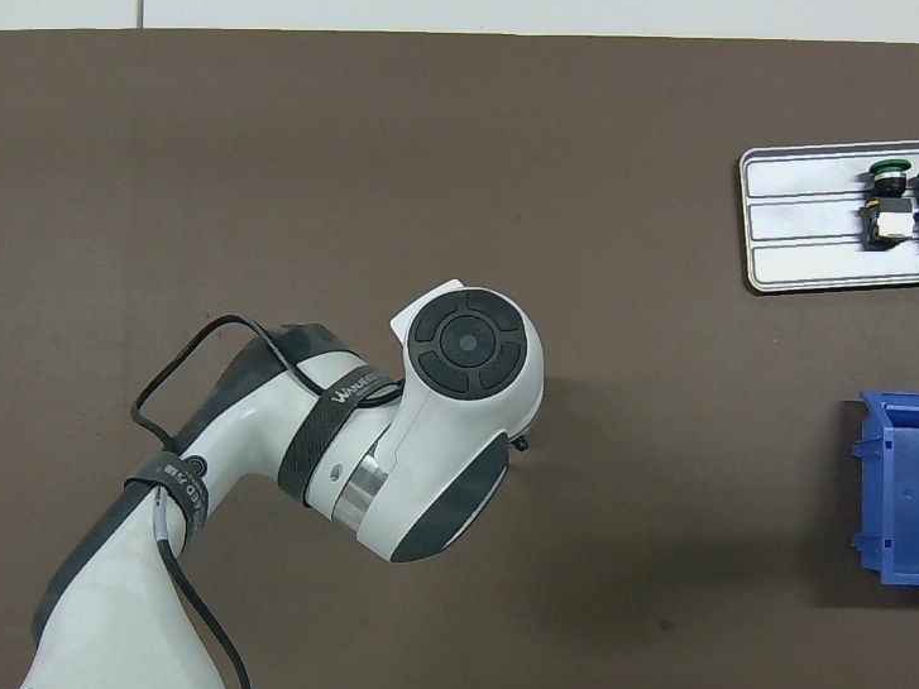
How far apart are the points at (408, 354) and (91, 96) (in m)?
0.61
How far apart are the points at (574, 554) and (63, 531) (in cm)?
49.6
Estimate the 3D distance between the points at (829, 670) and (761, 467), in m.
0.21
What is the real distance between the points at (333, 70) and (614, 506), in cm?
52.5
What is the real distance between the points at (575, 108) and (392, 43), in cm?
19.8
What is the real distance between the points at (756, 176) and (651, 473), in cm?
32.1
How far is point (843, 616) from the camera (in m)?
0.84
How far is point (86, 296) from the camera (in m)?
0.85
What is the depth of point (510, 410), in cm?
52.0
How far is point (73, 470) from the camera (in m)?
0.84
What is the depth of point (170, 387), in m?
0.85
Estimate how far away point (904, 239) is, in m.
0.86
